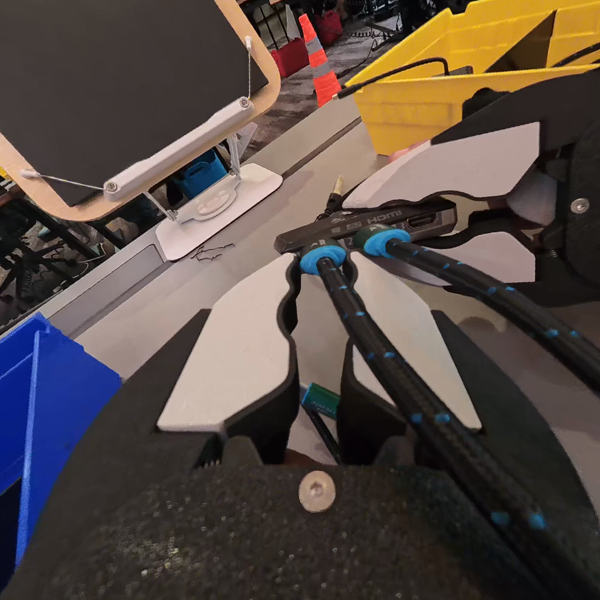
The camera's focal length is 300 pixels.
The spot at (566, 386) lies at roughly 173 millimeters from the camera.
The camera is separated from the spot at (197, 9) by 360 millimeters.
For the spot at (566, 552) versus the spot at (40, 170), closer to the camera is the spot at (566, 552).
The picture puts the spot at (336, 187) at a depth of 405 millimeters.
The camera is separated from the spot at (149, 338) by 381 millimeters.
From the viewpoint of this photo, the spot at (504, 275) is 136 millimeters away.
